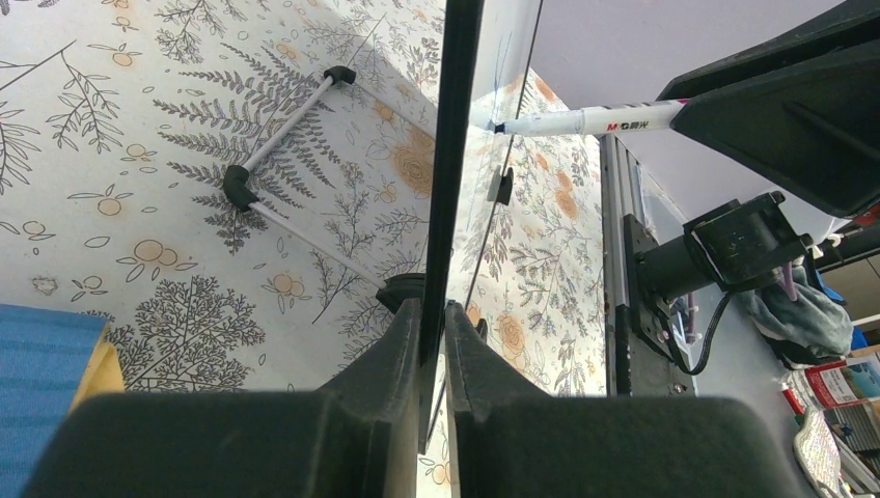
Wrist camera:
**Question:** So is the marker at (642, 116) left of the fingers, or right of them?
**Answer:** right

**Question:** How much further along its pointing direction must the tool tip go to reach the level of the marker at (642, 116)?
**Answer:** 0.060 meters

